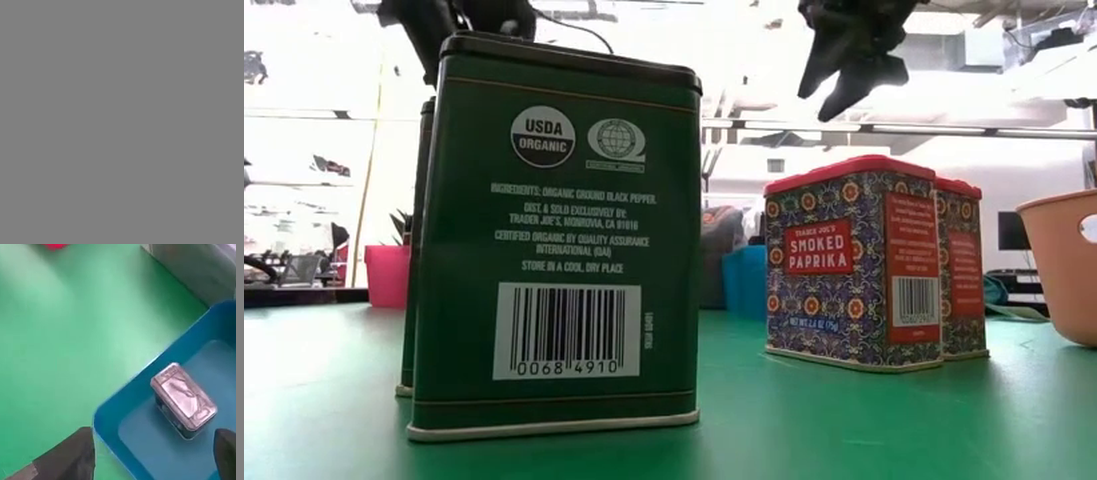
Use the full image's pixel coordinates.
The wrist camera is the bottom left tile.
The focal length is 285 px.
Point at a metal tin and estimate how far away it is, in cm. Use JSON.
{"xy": [184, 397], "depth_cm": 23.7}
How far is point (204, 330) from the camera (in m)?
0.299
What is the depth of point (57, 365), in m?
0.358
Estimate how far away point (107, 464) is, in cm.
31.6
